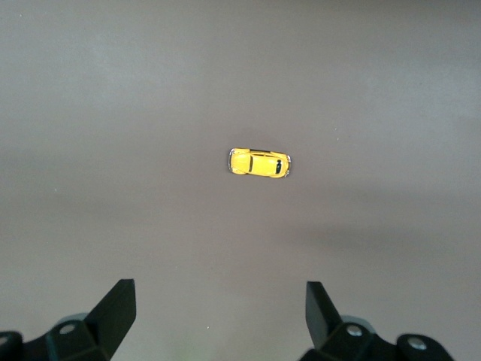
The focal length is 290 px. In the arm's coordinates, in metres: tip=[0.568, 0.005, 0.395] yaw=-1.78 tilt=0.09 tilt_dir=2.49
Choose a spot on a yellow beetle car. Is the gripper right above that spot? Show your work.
Yellow beetle car: pixel (246, 161)
Going straight down, the gripper lands at: (242, 174)
Offset right in the picture ~ 0.007 m
Offset up in the picture ~ 0.025 m
Picture right, in the arm's axes = (cos(yaw), sin(yaw)) = (cos(-1.78), sin(-1.78)) = (-0.208, -0.978)
Picture up, in the arm's axes = (-sin(yaw), cos(yaw)) = (0.978, -0.208)
Move = offset right * picture right + offset up * picture up = 0.007 * (-0.208, -0.978) + 0.025 * (0.978, -0.208) = (0.023, -0.012) m
Goal = tip + move = (0.568, 0.005) + (0.023, -0.012) = (0.591, -0.007) m
Length of the move = sqrt(0.023**2 + (-0.012)**2) = 0.026 m
Lined up (within 0.02 m)? 0.026 >= 0.02, so no
